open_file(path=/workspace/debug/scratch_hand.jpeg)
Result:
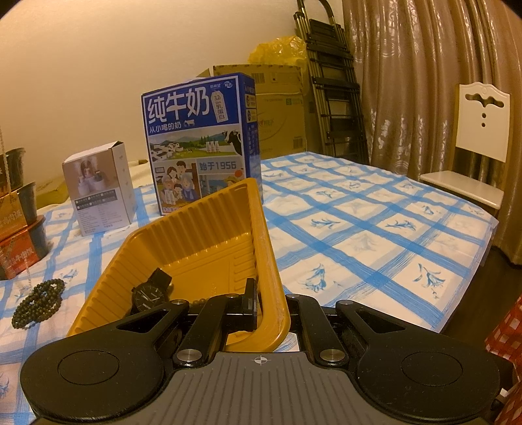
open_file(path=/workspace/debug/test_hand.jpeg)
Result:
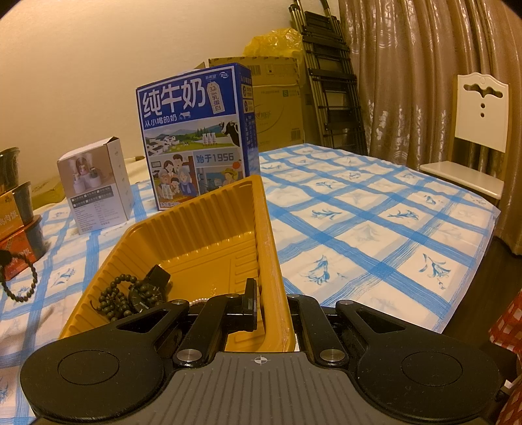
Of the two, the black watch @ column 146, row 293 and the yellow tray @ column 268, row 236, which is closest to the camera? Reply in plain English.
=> The yellow tray is closest.
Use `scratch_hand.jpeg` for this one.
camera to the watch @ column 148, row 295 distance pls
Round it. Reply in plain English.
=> Depth: 0.23 m.
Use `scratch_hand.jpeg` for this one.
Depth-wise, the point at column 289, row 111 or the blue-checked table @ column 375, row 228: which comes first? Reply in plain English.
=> The blue-checked table @ column 375, row 228 is in front.
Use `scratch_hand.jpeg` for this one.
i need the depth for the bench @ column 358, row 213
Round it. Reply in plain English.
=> Roughly 0.46 m from the viewpoint.
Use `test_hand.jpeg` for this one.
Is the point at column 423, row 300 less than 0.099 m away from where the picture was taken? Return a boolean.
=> false
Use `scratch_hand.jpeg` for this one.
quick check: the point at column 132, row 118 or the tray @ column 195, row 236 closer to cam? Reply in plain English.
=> It looks like the tray @ column 195, row 236 is nearer.
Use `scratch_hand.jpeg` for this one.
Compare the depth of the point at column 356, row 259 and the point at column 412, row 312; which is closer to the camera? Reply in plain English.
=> That would be the point at column 412, row 312.
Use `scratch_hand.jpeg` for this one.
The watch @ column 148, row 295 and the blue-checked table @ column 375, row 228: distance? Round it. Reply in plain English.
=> Best guess: 0.37 m.
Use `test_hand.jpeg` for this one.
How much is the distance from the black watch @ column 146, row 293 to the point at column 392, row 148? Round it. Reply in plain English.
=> That's roughly 1.74 m.
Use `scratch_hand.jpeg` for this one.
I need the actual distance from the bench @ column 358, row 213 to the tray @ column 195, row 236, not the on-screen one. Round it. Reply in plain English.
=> 0.32 m
